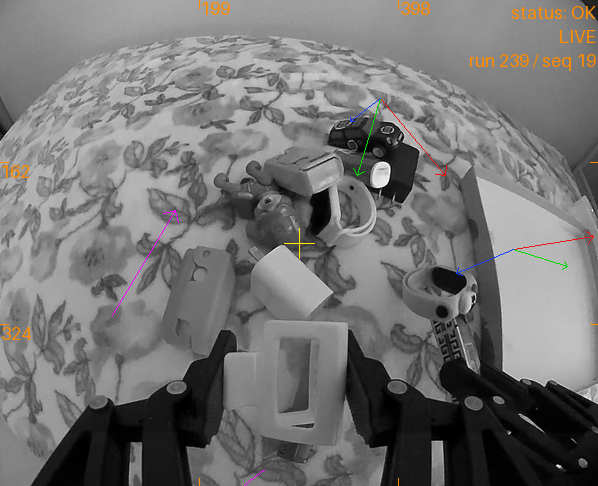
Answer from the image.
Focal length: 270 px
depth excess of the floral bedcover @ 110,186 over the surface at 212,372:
0.138 metres.
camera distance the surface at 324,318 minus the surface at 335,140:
-0.060 metres.
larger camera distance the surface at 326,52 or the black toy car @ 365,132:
The surface at 326,52.
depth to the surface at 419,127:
0.294 metres.
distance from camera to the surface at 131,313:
0.167 metres.
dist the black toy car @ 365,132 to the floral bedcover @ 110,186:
0.249 metres.
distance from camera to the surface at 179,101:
0.287 metres.
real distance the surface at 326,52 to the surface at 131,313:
0.468 metres.
